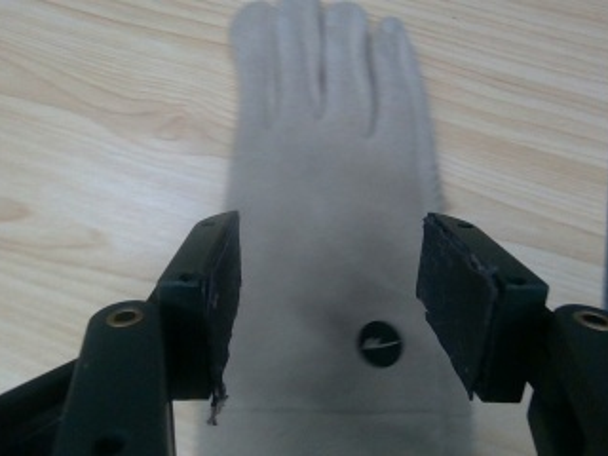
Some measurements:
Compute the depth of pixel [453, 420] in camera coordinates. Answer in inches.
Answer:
Around 5.4 in
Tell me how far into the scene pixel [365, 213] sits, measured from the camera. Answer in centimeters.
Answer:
Around 16.7 cm
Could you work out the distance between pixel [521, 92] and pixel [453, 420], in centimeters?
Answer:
Around 15.2 cm
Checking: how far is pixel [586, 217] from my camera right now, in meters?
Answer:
Around 0.172 m
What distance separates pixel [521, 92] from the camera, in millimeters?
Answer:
Around 198 mm
